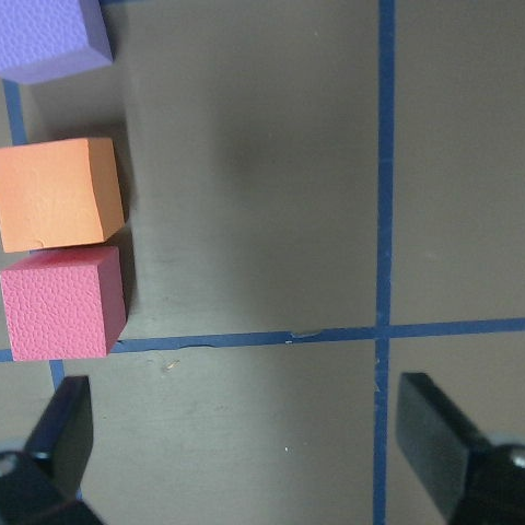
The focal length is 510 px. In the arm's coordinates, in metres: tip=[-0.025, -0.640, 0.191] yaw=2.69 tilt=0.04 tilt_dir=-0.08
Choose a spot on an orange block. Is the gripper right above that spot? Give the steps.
Orange block: pixel (56, 188)
Spot straight below the gripper: (240, 252)
Offset right in the picture ≈ -0.105 m
Offset up in the picture ≈ 0.050 m
Picture right, in the arm's axes = (cos(yaw), sin(yaw)) = (cos(2.69), sin(2.69)) = (-0.900, 0.436)
Picture up, in the arm's axes = (-sin(yaw), cos(yaw)) = (-0.436, -0.900)
Move = offset right · picture right + offset up · picture up = -0.105 · (-0.900, 0.436) + 0.050 · (-0.436, -0.900) = (0.073, -0.091) m
Goal = tip + move = (-0.025, -0.640) + (0.073, -0.091) = (0.048, -0.731) m
Distance to move = √(0.073² + (-0.091)²) = 0.117 m
Lined up (within 0.02 m)? 0.117 ≥ 0.02, so no
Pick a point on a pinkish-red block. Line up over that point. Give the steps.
Pinkish-red block: pixel (62, 294)
Spot straight below the gripper: (240, 252)
Offset right in the picture ≈ -0.108 m
Offset up in the picture ≈ -0.015 m
Picture right, in the arm's axes = (cos(yaw), sin(yaw)) = (cos(2.69), sin(2.69)) = (-0.900, 0.436)
Picture up, in the arm's axes = (-sin(yaw), cos(yaw)) = (-0.436, -0.900)
Move = offset right · picture right + offset up · picture up = -0.108 · (-0.900, 0.436) + (-0.015) · (-0.436, -0.900) = (0.104, -0.034) m
Goal = tip + move = (-0.025, -0.640) + (0.104, -0.034) = (0.079, -0.674) m
Distance to move = √(0.104² + (-0.034)²) = 0.109 m
Lined up before the move (within 0.02 m)? 0.109 ≥ 0.02, so no
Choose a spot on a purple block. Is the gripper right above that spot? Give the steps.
Purple block: pixel (31, 41)
Spot straight below the gripper: (240, 252)
Offset right in the picture ≈ -0.109 m
Offset up in the picture ≈ 0.128 m
Picture right, in the arm's axes = (cos(yaw), sin(yaw)) = (cos(2.69), sin(2.69)) = (-0.900, 0.436)
Picture up, in the arm's axes = (-sin(yaw), cos(yaw)) = (-0.436, -0.900)
Move = offset right · picture right + offset up · picture up = -0.109 · (-0.900, 0.436) + 0.128 · (-0.436, -0.900) = (0.042, -0.163) m
Goal = tip + move = (-0.025, -0.640) + (0.042, -0.163) = (0.017, -0.803) m
Distance to move = √(0.042² + (-0.163)²) = 0.168 m
Lined up (within 0.02 m)? 0.168 ≥ 0.02, so no
